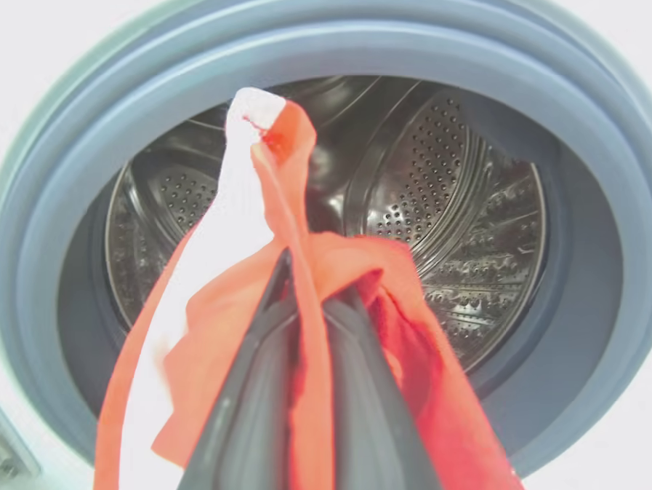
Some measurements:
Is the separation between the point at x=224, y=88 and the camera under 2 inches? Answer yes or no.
No.
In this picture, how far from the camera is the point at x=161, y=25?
About 4.8 inches.
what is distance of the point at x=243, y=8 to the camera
About 4.7 inches.
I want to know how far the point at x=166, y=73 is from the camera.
About 5.0 inches.
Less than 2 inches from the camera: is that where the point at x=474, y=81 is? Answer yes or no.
No.
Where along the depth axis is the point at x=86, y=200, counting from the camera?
About 5.9 inches.
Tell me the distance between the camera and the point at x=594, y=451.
About 9.9 inches.
